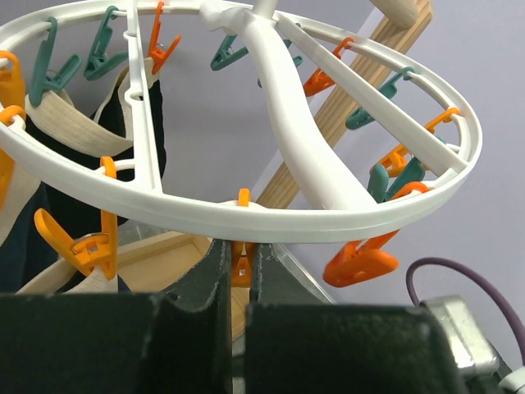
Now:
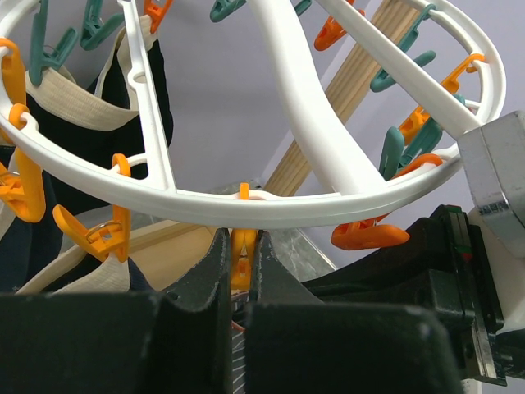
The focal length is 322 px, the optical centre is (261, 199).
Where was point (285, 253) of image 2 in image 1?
hidden
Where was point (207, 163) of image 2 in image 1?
[198, 181]
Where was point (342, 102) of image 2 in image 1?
[328, 129]
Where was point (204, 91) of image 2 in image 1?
[198, 113]
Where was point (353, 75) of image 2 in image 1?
[338, 104]
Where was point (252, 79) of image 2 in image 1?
[244, 102]
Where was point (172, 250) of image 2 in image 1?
[160, 266]
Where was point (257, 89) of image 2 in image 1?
[248, 112]
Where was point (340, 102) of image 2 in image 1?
[327, 129]
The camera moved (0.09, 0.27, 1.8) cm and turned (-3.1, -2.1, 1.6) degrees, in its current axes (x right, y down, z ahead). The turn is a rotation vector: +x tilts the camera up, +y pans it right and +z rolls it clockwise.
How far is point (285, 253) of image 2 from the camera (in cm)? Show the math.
In image 1: hidden, so can't triangulate
Estimated depth: about 77.3 cm
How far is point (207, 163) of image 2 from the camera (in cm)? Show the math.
In image 1: (198, 181)
Lens distortion: small
Without the rotation = (198, 181) rotated by (3.1, 2.1, -1.6) degrees = (209, 165)
Shift in x = 209 - 207 = 2 px, too small to triangulate
Estimated depth: about 71.6 cm
